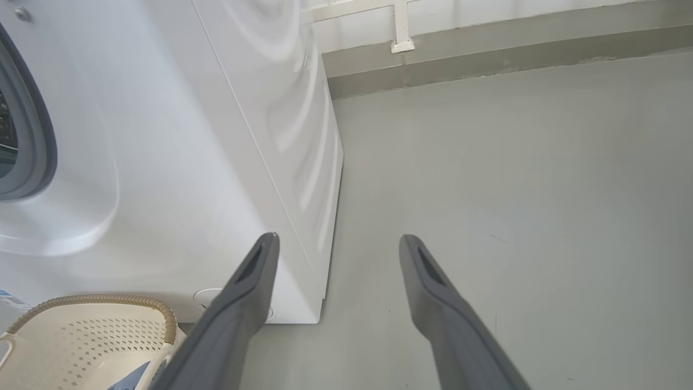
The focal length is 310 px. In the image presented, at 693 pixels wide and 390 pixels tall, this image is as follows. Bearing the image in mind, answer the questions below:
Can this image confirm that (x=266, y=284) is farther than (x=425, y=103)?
No

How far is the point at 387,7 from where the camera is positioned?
910mm

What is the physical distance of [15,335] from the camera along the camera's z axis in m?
0.37

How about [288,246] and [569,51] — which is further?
[569,51]

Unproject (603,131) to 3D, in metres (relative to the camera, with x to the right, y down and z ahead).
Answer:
(0.509, -0.126, 0.619)

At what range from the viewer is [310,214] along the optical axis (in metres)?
0.42

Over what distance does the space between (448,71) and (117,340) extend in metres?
0.97

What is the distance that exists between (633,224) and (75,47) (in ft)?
2.19

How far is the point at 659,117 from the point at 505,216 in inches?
16.59

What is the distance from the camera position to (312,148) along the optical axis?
0.46 m

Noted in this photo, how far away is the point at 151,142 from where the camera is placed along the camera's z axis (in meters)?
0.22

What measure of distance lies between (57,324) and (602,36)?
4.221 ft

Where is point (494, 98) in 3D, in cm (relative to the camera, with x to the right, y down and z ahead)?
(37.3, -24.4, 79.0)

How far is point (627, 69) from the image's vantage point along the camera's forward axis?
77.2cm

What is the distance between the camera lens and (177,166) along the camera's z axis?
0.23 m

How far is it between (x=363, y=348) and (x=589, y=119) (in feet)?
2.16

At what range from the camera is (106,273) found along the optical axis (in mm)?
363

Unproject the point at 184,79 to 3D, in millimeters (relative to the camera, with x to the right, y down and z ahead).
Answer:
(-104, -74, 190)

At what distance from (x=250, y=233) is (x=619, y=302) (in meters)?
0.45

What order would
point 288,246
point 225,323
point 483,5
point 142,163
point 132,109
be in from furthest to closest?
point 483,5, point 288,246, point 142,163, point 132,109, point 225,323

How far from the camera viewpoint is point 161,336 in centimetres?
40.1

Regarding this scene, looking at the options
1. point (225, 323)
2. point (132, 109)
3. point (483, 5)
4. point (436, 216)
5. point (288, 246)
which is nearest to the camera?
point (225, 323)

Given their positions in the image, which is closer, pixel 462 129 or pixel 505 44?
pixel 462 129
